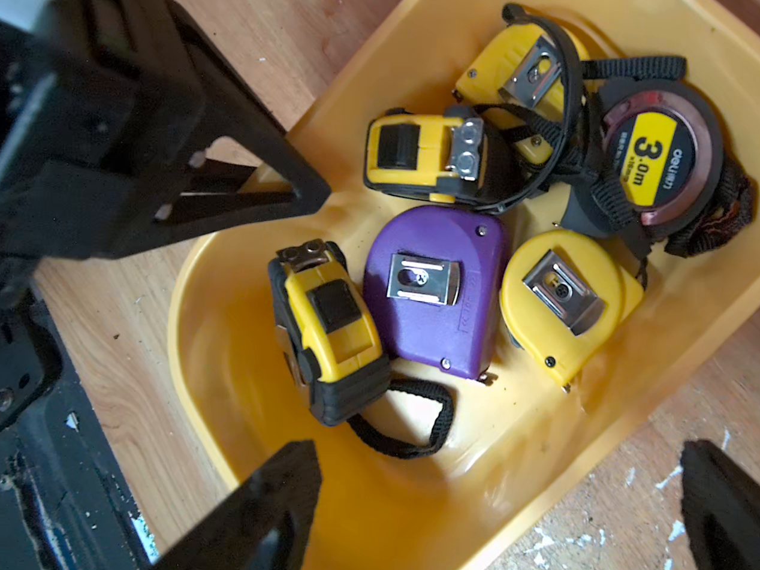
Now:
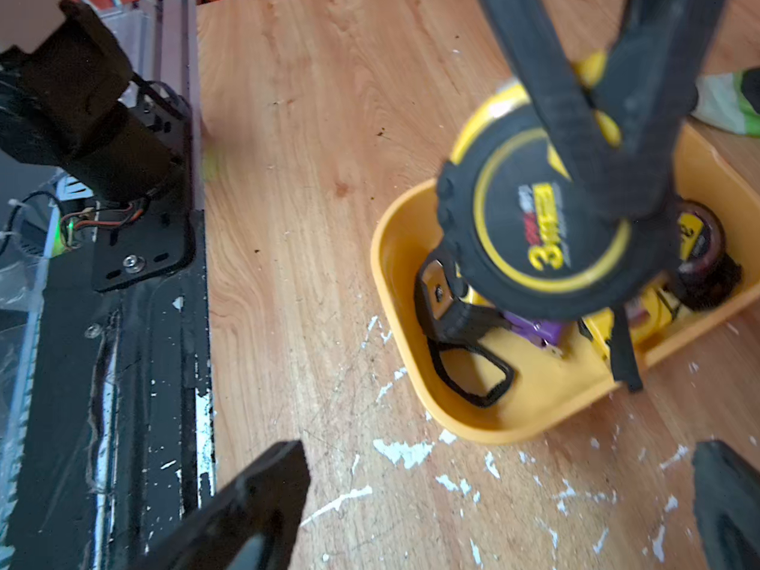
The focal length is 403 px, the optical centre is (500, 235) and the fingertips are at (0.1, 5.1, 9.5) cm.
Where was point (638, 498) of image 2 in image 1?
[632, 533]
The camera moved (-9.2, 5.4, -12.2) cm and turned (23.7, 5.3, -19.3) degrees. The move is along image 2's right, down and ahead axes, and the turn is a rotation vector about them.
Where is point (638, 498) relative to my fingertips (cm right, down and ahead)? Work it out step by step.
Match in image 1: (632, 533)
Lens distortion: small
With the camera's turn undone = (632, 533) rotated by (-23.7, -5.3, 19.3) degrees = (453, 971)
Shift in y = 971 − 498 = 473 px
Pixels from centre = 971 − 235 = 736 px
Depth = (focal length × move down − pixels from centre × move ahead) ÷ shift = (403 × 5.4 − 736 × (-12.2)) ÷ 473 = (2176.2 − (-8979.2)) ÷ 473 = 11155.4 ÷ 473 = 23.6 cm
Right of the camera ≈ 8.1 cm
Down from the camera ≈ 14.4 cm
Offset = (right, down, depth) − fingertips = (8.1, 14.4, 23.6) − (0.1, 5.1, 9.5) = (8.0, 9.3, 14.1) cm
Between the fingers? no
